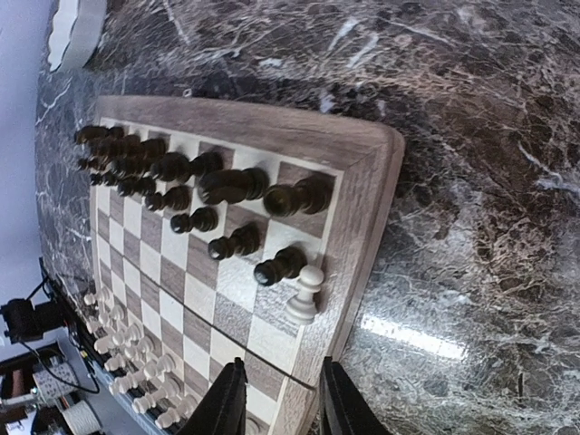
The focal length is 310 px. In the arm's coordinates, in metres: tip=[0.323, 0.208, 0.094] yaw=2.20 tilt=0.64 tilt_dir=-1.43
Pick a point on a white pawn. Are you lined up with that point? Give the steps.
White pawn: at (301, 310)
Going straight down, the gripper lands at: (351, 309)
Offset right in the image ≈ -0.021 m
Offset up in the image ≈ -0.001 m
Image right, in the arm's axes = (cos(yaw), sin(yaw)) = (cos(2.20), sin(2.20)) = (-0.589, 0.808)
Image up, in the arm's axes = (-sin(yaw), cos(yaw)) = (-0.808, -0.589)
Move = offset right × image right + offset up × image up = -0.021 × (-0.589, 0.808) + (-0.001) × (-0.808, -0.589) = (0.013, -0.016) m
New position = tip + move = (0.323, 0.208) + (0.013, -0.016) = (0.336, 0.192) m
Distance to move = √(0.013² + (-0.016)²) = 0.021 m
Lined up (within 0.02 m)? 0.021 ≥ 0.02, so no
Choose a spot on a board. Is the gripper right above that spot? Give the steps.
Board: at (206, 313)
Going straight down, the gripper lands at: (351, 309)
Offset right in the image ≈ -0.101 m
Offset up in the image ≈ -0.029 m
Image right, in the arm's axes = (cos(yaw), sin(yaw)) = (cos(2.20), sin(2.20)) = (-0.589, 0.808)
Image up, in the arm's axes = (-sin(yaw), cos(yaw)) = (-0.808, -0.589)
Move = offset right × image right + offset up × image up = -0.101 × (-0.589, 0.808) + (-0.029) × (-0.808, -0.589) = (0.083, -0.065) m
New position = tip + move = (0.323, 0.208) + (0.083, -0.065) = (0.406, 0.143) m
Distance to move = √(0.083² + (-0.065)²) = 0.105 m
Lined up (within 0.02 m)? 0.105 ≥ 0.02, so no
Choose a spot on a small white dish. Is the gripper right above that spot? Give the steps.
Small white dish: at (79, 18)
Going straight down, the gripper lands at: (351, 309)
Offset right in the image ≈ -0.305 m
Offset up in the image ≈ 0.253 m
Image right, in the arm's axes = (cos(yaw), sin(yaw)) = (cos(2.20), sin(2.20)) = (-0.589, 0.808)
Image up, in the arm's axes = (-sin(yaw), cos(yaw)) = (-0.808, -0.589)
Move = offset right × image right + offset up × image up = -0.305 × (-0.589, 0.808) + 0.253 × (-0.808, -0.589) = (-0.025, -0.395) m
New position = tip + move = (0.323, 0.208) + (-0.025, -0.395) = (0.298, -0.187) m
Distance to move = √((-0.025)² + (-0.395)²) = 0.396 m
Lined up (within 0.02 m)? 0.396 ≥ 0.02, so no
